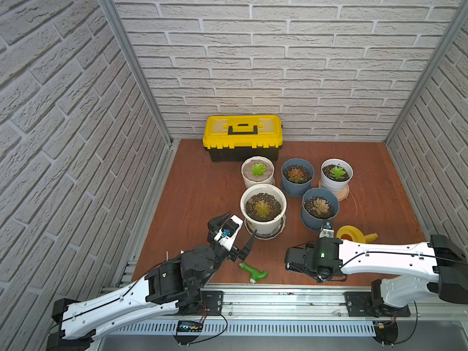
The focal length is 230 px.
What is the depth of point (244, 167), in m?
0.984
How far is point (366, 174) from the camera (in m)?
1.103
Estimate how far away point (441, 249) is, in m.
0.434
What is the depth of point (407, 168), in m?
1.107
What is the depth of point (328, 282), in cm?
50.8
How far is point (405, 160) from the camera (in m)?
1.127
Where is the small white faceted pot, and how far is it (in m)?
(255, 170), 0.949 m
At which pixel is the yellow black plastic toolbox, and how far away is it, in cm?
(235, 141), 101.8 cm
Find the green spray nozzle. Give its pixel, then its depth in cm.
(256, 276), 79.7 cm
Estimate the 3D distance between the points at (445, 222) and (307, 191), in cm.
52.8
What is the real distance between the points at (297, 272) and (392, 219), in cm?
57.5
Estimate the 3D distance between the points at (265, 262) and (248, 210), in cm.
19.6
